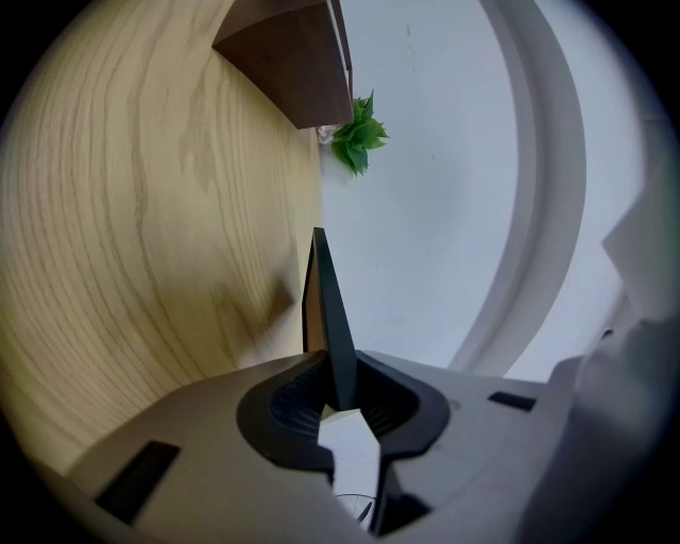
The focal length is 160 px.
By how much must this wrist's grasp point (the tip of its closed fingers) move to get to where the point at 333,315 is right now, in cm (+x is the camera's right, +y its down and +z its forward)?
(-1.3, -2.3, 0.0)

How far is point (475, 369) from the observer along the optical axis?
62.0 cm

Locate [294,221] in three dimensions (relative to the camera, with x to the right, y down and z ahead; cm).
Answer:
(-8.0, -9.0, 27.2)

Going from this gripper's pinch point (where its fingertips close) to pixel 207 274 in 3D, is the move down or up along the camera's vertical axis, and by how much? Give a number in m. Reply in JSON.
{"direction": "up", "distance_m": 0.051}

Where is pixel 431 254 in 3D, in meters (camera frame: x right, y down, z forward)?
(0.278, -0.053, 0.444)

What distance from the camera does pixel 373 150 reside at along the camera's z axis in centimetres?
35.2

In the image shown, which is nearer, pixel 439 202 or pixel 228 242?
pixel 228 242

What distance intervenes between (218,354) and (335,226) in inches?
15.79

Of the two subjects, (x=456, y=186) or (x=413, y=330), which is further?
(x=413, y=330)

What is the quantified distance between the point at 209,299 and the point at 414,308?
0.569 metres

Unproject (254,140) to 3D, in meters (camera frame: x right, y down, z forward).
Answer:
(-0.096, -0.148, 0.137)

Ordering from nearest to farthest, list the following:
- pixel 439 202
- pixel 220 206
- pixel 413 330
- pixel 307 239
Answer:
pixel 220 206 < pixel 307 239 < pixel 439 202 < pixel 413 330

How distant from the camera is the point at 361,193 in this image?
1.322 ft

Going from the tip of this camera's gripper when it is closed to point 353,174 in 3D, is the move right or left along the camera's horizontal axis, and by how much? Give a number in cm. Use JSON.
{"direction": "right", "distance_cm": 2.8}

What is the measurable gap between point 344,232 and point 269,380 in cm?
42.5

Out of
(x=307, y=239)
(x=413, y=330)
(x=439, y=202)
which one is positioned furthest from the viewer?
(x=413, y=330)

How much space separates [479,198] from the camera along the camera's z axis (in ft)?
1.164

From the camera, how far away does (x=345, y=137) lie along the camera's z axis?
30.8 centimetres

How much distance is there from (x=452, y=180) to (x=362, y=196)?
0.839 ft

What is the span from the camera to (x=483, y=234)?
1.290 feet

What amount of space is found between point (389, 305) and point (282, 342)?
39.1cm

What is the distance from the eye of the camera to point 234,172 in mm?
124

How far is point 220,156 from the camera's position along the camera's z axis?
0.103 meters

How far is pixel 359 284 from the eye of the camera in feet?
1.685

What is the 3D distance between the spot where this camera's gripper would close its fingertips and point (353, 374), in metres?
0.024

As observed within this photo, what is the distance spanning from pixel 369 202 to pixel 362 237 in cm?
9.9
